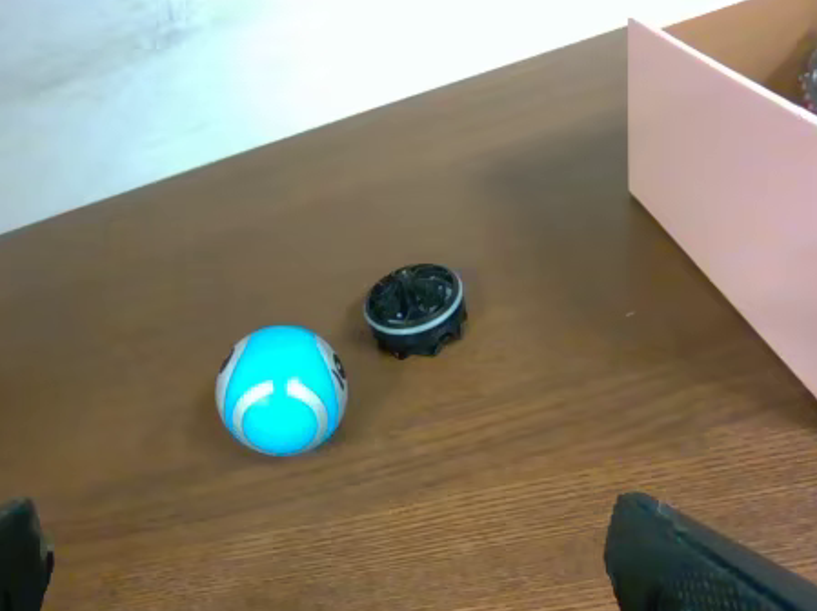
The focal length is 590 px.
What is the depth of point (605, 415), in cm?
24.6
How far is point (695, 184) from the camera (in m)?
0.267
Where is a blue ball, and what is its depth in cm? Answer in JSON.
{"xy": [281, 391], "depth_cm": 25.0}
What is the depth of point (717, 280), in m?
0.272
